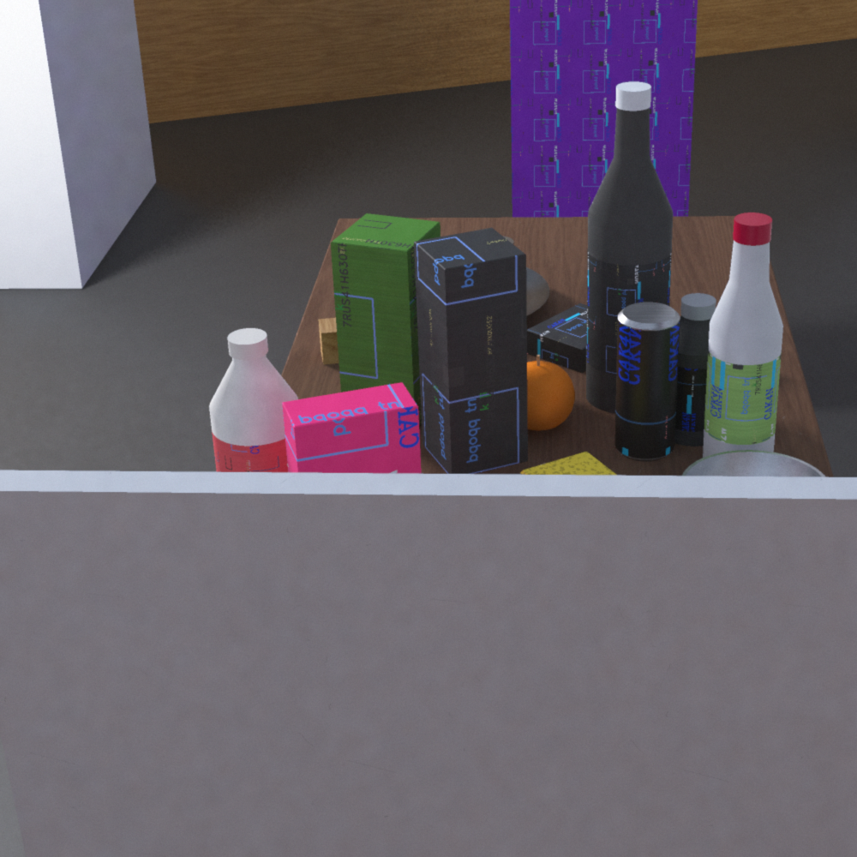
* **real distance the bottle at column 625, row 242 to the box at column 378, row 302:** 0.23 metres.
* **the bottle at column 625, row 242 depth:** 1.39 metres.
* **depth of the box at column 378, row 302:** 1.40 metres.
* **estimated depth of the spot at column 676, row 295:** 1.71 metres.
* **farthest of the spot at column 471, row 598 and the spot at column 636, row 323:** The spot at column 636, row 323.
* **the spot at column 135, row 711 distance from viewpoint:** 0.81 metres.
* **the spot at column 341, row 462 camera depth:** 1.13 metres.
